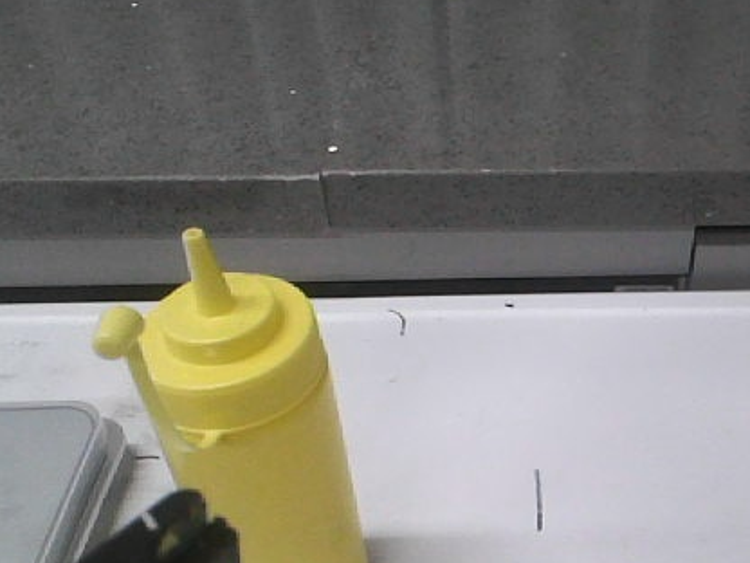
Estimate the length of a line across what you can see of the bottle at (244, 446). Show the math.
Actual size ≈ 5.8 cm
Opposite edges: (177, 481), (334, 401)
Size in pixels = √((334 - 177)² + (481 - 401)²) = 176 px
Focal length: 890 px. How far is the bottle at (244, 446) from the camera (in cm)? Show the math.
Distance = focal length × actual size / size in pixels = 890 × 5.8 / 176 = 29.3 cm
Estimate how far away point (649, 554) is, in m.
0.417
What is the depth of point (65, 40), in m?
0.671
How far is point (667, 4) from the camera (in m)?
0.710
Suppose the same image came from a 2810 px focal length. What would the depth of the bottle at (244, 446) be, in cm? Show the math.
Distance = focal length × actual size / size in pixels = 2810 × 5.8 / 176 = 92.6 cm
